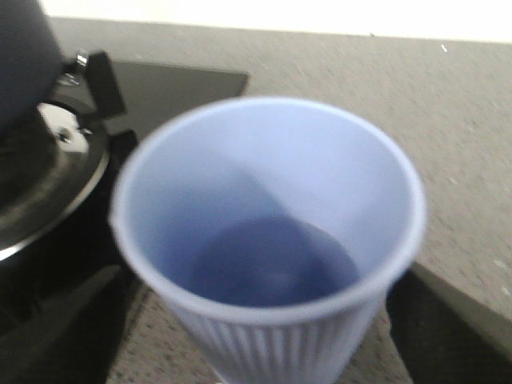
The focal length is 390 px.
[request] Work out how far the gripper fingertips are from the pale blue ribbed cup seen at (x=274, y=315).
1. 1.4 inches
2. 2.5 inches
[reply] 1. 1.4 inches
